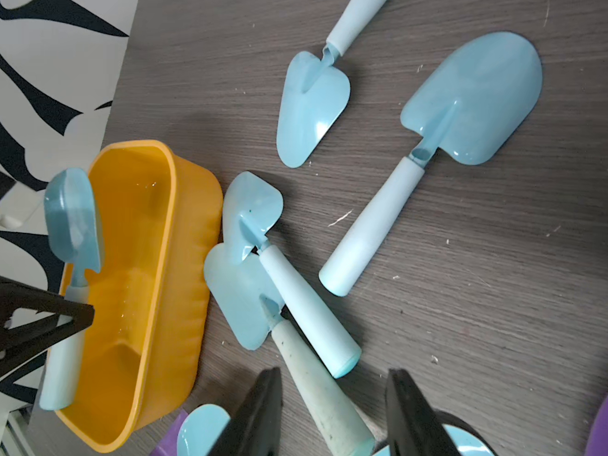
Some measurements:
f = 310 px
If the robot shifts sideways to the camera's right, does it go toward or away from the blue shovel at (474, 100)? Format: JSON
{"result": "toward"}

Would packing the blue shovel away shrink the tally of items left of the gripper in the camera's view? Format: JSON
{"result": "no"}

Going from the bottom of the image toward the top, which do you get to later: the pale shovel handle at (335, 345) or the blue shovel? Format: JSON
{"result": "the blue shovel"}

